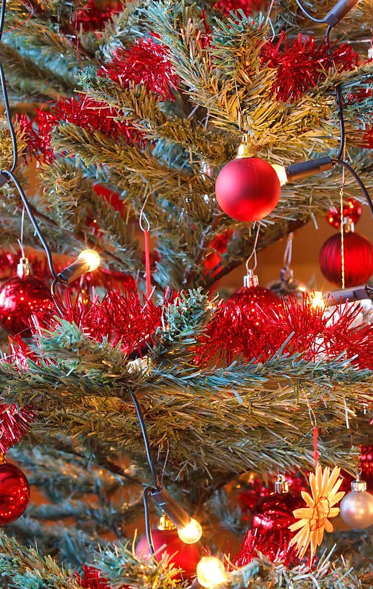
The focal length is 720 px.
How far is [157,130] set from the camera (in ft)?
1.90

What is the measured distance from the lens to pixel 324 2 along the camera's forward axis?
2.12ft

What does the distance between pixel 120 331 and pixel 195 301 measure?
0.10 m

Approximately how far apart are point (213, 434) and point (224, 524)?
408 mm

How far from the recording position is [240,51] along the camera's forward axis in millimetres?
465

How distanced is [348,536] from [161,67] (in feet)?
2.18

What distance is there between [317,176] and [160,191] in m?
0.16

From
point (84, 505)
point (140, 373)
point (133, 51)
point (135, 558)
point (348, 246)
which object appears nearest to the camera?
point (135, 558)

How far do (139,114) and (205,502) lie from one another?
1.48ft

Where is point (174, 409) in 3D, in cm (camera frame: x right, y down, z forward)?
(-1, 9, 54)

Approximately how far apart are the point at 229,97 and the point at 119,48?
0.16 meters

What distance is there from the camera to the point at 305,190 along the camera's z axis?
699mm

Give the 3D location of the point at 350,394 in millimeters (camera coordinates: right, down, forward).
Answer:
(116, 71, 506)

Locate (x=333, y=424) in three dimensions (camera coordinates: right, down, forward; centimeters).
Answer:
(12, 11, 59)

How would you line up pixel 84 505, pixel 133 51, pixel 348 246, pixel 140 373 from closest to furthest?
pixel 140 373 → pixel 133 51 → pixel 348 246 → pixel 84 505

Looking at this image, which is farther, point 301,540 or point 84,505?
point 84,505

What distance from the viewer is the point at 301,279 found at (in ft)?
4.89

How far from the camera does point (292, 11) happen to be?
0.68 m

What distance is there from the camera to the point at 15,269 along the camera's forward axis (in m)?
1.01

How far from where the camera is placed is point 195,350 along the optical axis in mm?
512

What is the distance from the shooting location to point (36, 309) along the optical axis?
630 mm

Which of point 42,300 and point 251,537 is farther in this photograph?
point 42,300
